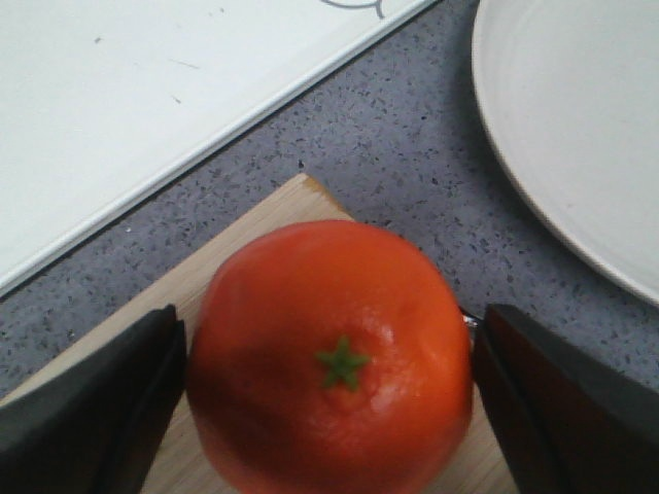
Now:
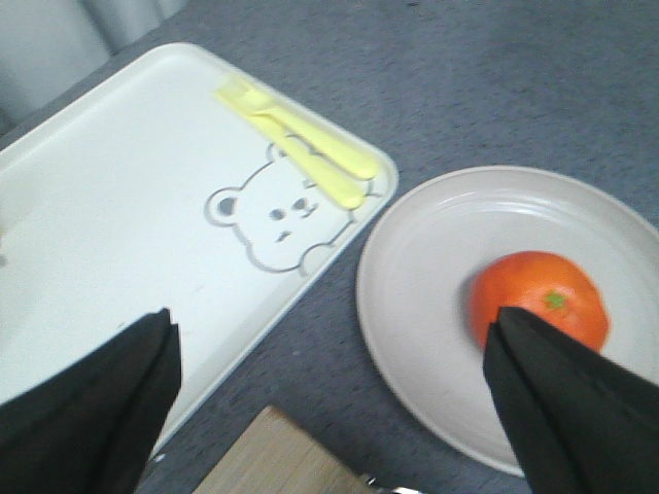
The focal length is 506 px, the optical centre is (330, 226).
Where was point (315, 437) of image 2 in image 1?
hidden
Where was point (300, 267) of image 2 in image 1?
[377, 5]
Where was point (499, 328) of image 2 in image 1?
on the gripper
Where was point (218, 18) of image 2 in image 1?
out of view
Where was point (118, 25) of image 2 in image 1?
out of view
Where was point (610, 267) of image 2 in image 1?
out of view
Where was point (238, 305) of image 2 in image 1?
[273, 42]
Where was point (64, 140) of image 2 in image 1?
out of view
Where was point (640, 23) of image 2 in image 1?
out of view
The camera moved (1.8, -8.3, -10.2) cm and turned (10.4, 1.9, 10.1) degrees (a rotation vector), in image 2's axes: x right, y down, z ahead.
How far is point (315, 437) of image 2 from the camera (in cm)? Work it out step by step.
Same point in image 1: hidden, so can't triangulate
Depth: about 28.4 cm
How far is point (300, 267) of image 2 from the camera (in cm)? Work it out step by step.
Same point in image 1: (377, 5)
Lens distortion: small
Without the rotation = (377, 5) rotated by (-10.4, -1.9, -10.1) degrees = (329, 104)
Parallax in y = 104 - 267 = -163 px
Pixels from centre = 104 - 226 = -122 px
Depth = (focal length * move down - pixels from centre * move ahead) / parallax = (506 * (-8.3) - (-122) * (-10.2)) / (-163) = (-4199.8 - 1244.4) / (-163) = -5444.2 / (-163) = 33.4 cm
